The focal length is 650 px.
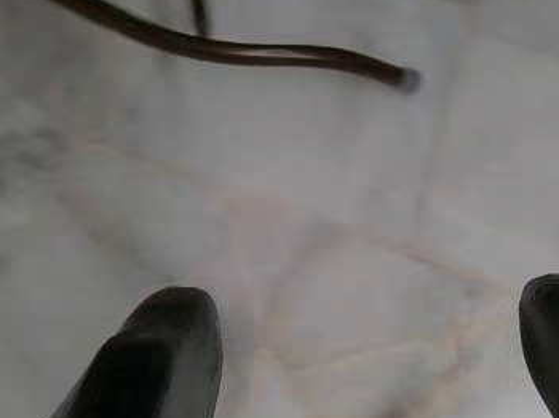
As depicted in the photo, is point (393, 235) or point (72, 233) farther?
point (72, 233)

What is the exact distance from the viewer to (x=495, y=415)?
2.006ft

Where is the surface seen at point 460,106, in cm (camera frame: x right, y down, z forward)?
(20.1, -11.3, 71.2)

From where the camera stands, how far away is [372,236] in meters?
0.681

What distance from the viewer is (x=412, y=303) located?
2.149 feet

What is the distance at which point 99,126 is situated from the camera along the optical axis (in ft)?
2.632

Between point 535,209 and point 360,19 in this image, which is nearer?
point 535,209

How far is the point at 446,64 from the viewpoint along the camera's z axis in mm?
736

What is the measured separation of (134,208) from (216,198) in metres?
0.101

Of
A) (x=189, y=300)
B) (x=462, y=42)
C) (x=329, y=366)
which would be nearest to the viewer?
(x=189, y=300)

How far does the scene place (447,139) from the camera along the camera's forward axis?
699 mm

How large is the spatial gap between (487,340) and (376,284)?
0.126m

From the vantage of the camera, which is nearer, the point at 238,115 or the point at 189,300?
the point at 189,300

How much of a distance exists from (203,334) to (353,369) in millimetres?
584

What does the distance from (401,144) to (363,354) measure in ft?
0.764

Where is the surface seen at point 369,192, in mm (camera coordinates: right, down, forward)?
(98, -17, 695)

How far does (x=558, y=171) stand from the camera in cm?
67.1

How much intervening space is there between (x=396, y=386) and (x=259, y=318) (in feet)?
0.523

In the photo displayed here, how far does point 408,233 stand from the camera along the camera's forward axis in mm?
675

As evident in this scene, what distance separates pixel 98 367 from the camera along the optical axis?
7.1 cm

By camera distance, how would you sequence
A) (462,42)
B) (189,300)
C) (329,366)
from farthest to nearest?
(462,42)
(329,366)
(189,300)

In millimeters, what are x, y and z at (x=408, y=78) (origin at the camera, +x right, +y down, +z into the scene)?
(146, -146, 731)

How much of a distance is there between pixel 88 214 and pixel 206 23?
0.271 m
